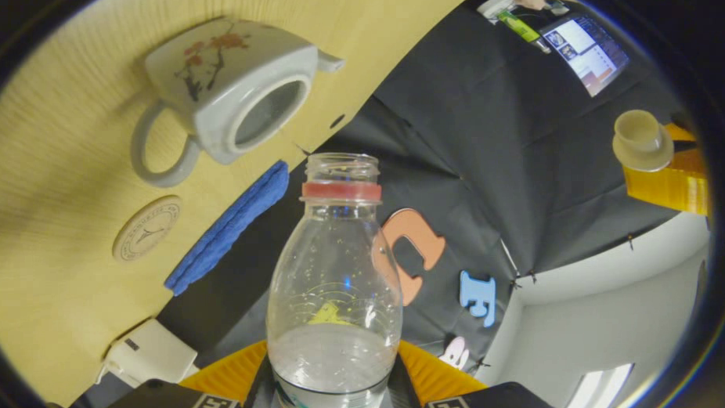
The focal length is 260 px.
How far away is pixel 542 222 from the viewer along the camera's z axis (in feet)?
3.802

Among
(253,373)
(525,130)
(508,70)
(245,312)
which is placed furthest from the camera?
(525,130)

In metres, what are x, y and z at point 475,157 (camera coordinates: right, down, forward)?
(0.470, -0.225, 0.965)

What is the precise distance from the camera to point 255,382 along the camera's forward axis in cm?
7.4

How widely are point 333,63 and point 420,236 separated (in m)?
0.810

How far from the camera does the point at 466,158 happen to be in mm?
960

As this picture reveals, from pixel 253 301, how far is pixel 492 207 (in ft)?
3.432

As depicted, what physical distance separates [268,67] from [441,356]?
109.1cm

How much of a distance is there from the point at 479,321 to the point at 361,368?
119.6 cm

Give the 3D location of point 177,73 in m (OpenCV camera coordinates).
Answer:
(-0.070, -0.063, 0.068)

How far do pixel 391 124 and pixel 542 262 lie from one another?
126.5 cm

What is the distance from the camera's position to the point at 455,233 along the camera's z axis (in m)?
1.001

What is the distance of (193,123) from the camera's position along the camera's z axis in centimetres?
7.4

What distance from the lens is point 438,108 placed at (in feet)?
2.893

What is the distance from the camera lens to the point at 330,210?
0.337ft

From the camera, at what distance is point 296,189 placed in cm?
66.8

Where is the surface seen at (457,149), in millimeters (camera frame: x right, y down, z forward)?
(381, -250, 945)

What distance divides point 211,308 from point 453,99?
1118 mm

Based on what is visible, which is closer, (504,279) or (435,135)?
(435,135)

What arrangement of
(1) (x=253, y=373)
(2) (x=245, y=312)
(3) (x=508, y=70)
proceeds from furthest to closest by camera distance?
(3) (x=508, y=70)
(2) (x=245, y=312)
(1) (x=253, y=373)

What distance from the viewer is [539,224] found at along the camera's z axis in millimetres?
1152

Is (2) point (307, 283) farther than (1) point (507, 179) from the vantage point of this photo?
No

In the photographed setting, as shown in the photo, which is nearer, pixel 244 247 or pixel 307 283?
pixel 307 283
